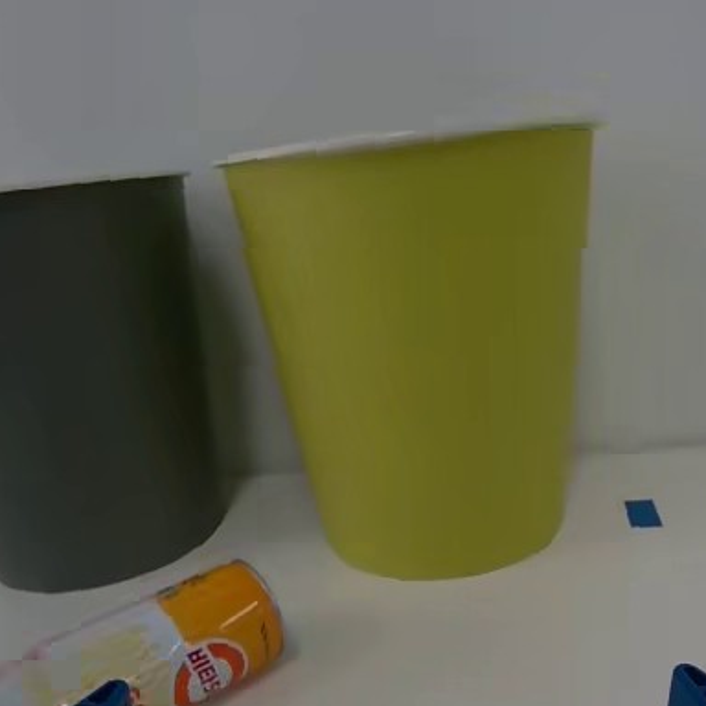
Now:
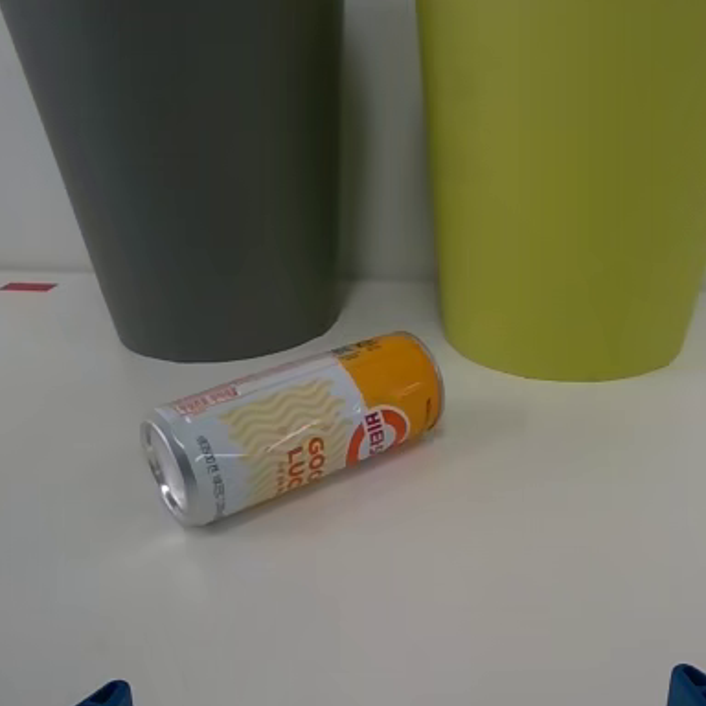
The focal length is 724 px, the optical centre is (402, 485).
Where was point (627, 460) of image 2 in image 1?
[483, 670]
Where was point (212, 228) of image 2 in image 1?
[64, 460]
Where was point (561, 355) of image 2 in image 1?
[426, 551]
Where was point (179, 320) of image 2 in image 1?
[42, 549]
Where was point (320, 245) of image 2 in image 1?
[188, 458]
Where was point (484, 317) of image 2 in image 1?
[347, 518]
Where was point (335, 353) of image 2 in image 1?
[156, 595]
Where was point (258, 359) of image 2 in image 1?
[130, 578]
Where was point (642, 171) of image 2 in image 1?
[465, 374]
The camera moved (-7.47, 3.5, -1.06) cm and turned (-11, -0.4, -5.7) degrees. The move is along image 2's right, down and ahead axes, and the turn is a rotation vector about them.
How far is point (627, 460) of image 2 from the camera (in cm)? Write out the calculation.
Same point in image 1: (483, 670)
Lens distortion: small
Without the rotation = (483, 670) rotated by (11, 0.4, 5.7) degrees = (474, 535)
Disparity in x = 474 − 627 = -153 px
Pixels from centre = 474 − 402 = 72 px
Depth = (focal length × move right − pixels from centre × move ahead) / disparity = (724 × (-7.47) − 72 × (-1.06)) / (-153) = (-5408.28 − (-76.32)) / (-153) = -5331.96 / (-153) = 34.8 cm
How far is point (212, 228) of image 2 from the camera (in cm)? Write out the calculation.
Same point in image 1: (64, 460)
Lens distortion: small
Without the rotation = (64, 460) rotated by (11, 0.4, 5.7) degrees = (71, 284)
Disparity in x = 71 − 212 = -141 px
Pixels from centre = 71 − 402 = -331 px
Depth = (focal length × move right − pixels from centre × move ahead) / disparity = (724 × (-7.47) − (-331) × (-1.06)) / (-141) = (-5408.28 − 350.86) / (-141) = -5759.14 / (-141) = 40.8 cm
